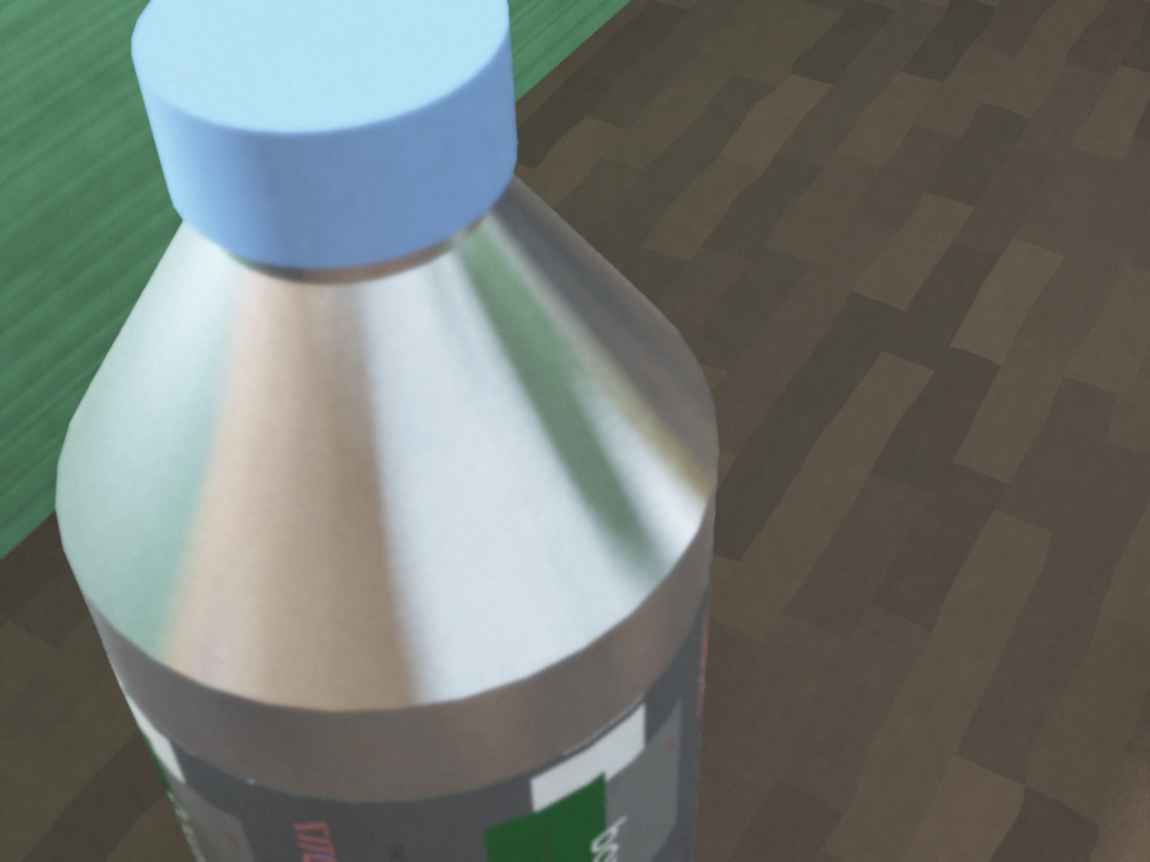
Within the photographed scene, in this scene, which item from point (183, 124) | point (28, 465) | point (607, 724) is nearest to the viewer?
point (183, 124)

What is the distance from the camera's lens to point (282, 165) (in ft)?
0.372

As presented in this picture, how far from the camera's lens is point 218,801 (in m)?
0.153

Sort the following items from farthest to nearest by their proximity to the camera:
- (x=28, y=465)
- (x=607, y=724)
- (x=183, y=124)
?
(x=28, y=465) > (x=607, y=724) > (x=183, y=124)

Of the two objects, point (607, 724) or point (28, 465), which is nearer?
point (607, 724)

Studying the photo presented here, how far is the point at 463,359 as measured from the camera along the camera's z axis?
0.421 ft

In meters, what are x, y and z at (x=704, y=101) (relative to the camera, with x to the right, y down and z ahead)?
(0.033, -0.084, 0.386)

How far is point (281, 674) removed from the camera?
0.435ft

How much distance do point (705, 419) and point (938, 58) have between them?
0.897 ft

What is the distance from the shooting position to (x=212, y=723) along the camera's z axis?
0.461 feet

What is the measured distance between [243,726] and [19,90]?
151mm

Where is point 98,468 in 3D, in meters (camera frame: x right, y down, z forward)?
(-0.045, 0.004, 0.142)

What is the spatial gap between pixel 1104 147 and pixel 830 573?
153mm

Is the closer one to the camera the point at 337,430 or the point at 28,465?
the point at 337,430

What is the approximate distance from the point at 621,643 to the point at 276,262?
0.048m

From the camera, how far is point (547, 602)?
135mm

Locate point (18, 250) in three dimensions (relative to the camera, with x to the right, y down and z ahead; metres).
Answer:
(-0.096, -0.031, 0.262)

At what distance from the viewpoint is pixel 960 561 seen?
0.920 ft

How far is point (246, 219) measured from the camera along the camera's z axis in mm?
118

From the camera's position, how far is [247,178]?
0.115 m

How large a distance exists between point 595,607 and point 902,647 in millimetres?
144

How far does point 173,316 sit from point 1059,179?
276 millimetres

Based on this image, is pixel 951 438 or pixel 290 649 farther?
pixel 951 438
